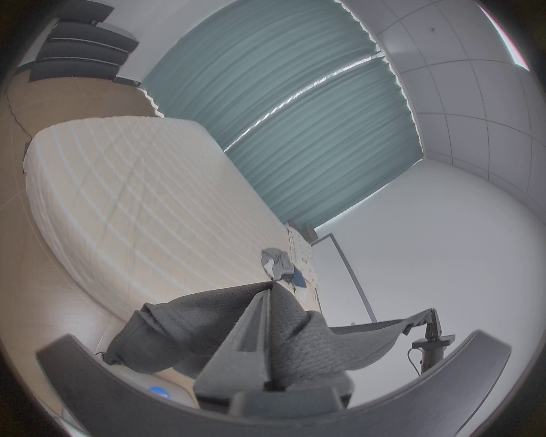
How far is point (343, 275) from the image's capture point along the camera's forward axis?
4.417 feet

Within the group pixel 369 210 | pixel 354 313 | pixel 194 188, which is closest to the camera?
pixel 194 188

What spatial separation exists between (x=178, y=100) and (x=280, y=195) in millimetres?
1850

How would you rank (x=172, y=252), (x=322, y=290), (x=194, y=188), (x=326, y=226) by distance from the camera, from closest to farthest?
(x=172, y=252)
(x=194, y=188)
(x=322, y=290)
(x=326, y=226)

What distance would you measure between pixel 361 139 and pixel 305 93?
91.4 centimetres

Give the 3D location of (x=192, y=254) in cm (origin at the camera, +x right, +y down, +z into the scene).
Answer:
(-29.9, 13.4, 50.3)

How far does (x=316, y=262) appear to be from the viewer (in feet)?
5.590

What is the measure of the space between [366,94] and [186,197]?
224.7cm

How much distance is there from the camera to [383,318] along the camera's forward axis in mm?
827

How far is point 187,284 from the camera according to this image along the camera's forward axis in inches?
16.42

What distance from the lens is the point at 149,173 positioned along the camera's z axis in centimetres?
47.9

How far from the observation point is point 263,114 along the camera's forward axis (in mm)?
1481

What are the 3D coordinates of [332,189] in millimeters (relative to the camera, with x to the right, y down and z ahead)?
(840, -396, 1952)

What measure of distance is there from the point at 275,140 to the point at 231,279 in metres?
1.599

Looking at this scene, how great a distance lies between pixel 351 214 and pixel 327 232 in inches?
17.05

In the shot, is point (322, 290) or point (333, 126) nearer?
point (322, 290)

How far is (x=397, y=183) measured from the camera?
1.737m

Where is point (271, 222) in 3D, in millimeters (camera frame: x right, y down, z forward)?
(-4, 47, 1500)

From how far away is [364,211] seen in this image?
5.975ft

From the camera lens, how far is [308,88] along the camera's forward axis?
4.325ft

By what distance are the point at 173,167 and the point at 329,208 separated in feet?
6.520

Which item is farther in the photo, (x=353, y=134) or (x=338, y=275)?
(x=353, y=134)

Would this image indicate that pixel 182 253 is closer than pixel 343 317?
Yes
